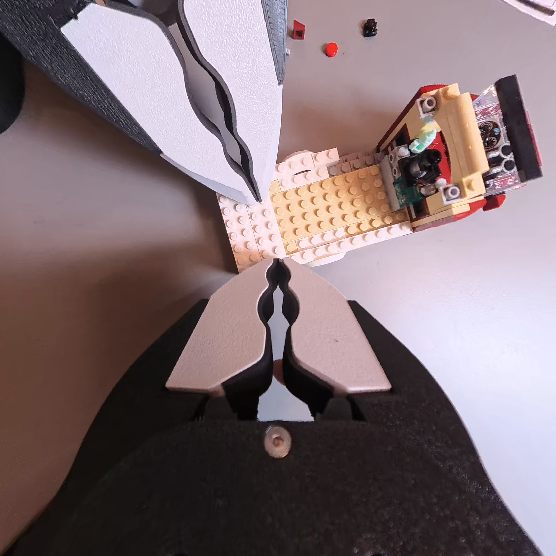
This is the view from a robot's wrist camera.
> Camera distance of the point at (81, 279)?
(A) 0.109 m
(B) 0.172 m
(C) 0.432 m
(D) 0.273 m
B
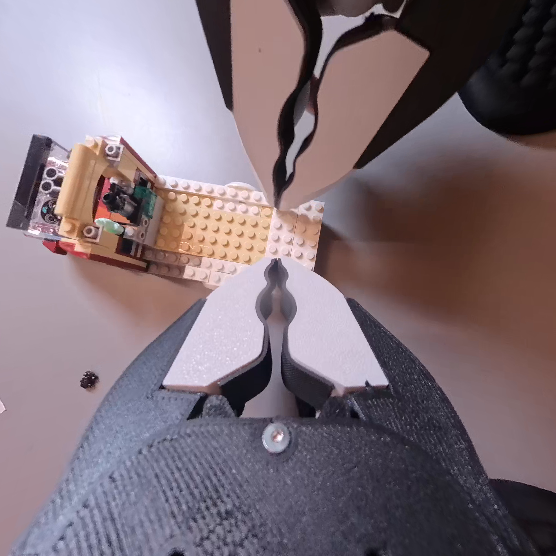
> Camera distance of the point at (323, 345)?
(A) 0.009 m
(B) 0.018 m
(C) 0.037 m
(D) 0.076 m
D
